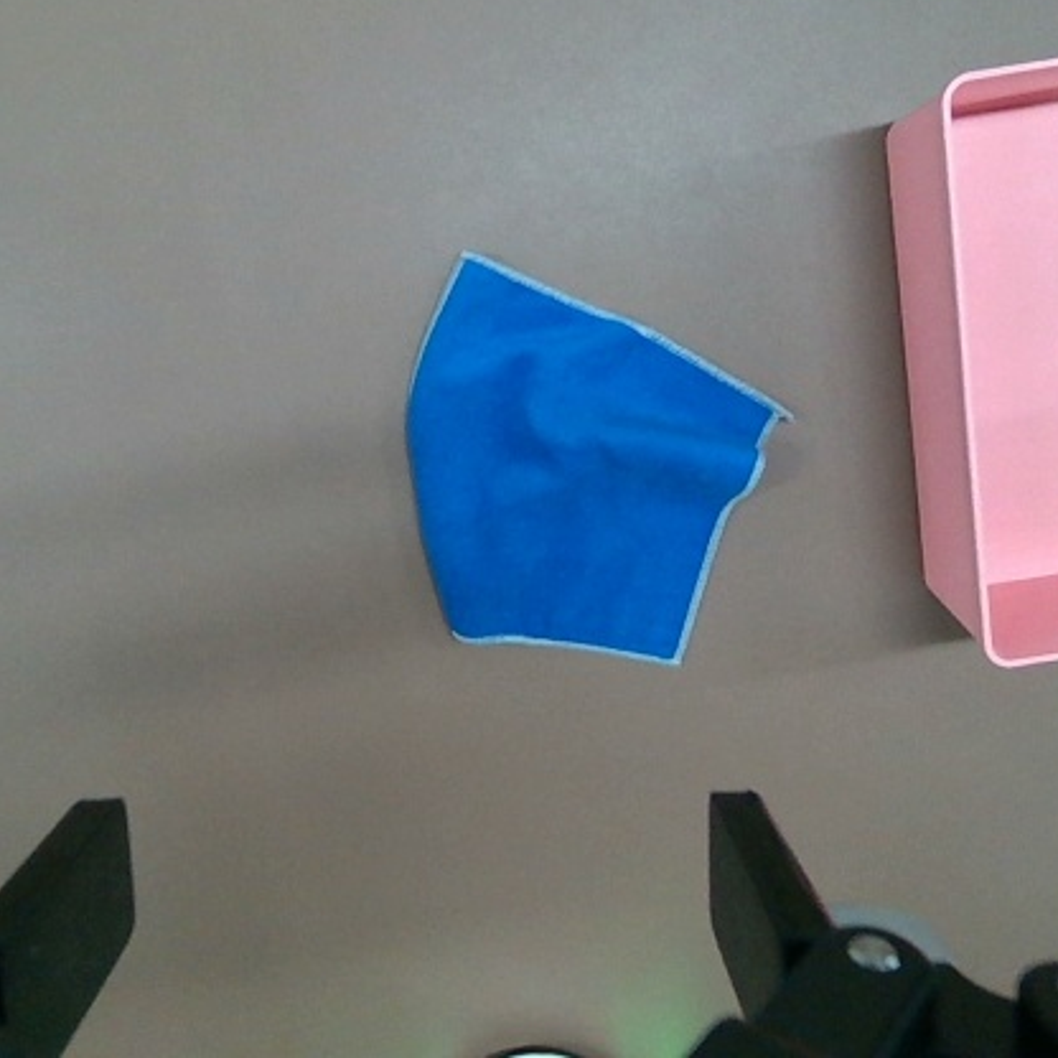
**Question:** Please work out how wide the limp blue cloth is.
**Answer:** About 0.216 m.

